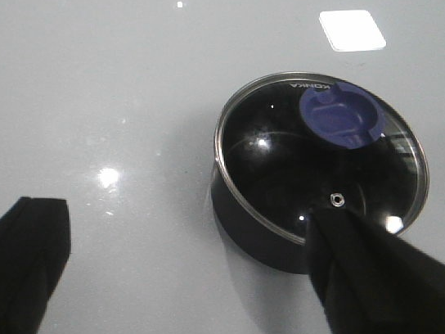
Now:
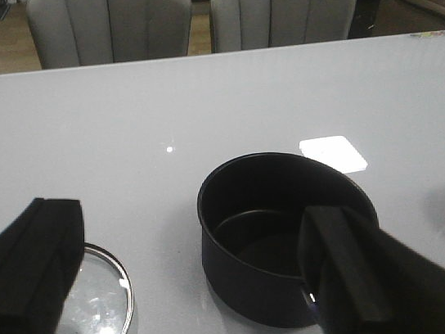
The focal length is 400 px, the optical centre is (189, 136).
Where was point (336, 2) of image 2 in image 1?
out of view
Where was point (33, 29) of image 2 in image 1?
out of view
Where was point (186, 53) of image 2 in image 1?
out of view
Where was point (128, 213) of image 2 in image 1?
[133, 118]
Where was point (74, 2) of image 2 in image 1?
out of view
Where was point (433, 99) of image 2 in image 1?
out of view
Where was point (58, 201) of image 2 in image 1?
on the gripper
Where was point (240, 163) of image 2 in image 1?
[269, 86]
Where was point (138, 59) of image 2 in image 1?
out of view
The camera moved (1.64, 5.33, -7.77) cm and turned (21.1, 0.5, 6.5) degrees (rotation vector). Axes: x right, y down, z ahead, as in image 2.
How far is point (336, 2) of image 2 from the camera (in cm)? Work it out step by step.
In image 1: out of view, so can't triangulate
Depth by eye ≈ 126.4 cm
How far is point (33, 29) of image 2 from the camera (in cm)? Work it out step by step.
In image 1: out of view, so can't triangulate
Depth by eye ≈ 112.8 cm
